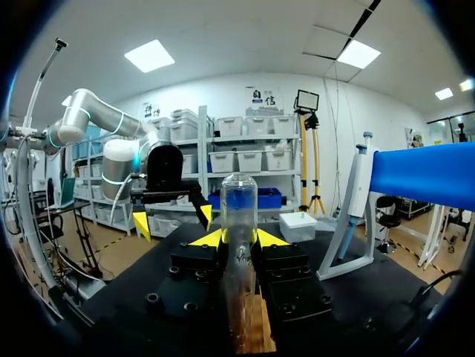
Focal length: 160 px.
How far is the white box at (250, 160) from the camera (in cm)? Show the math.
Actual span ≈ 25.3 cm
Edges: (238, 161), (261, 160)
Span in the image = √((261 - 238)² + (161 - 160)²) = 23 px
Depth = focal length · actual span / span in the image = 160 · 25.3 / 23 = 176.0 cm
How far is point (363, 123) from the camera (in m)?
2.181
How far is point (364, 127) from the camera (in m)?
2.181
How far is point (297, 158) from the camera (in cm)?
210.9
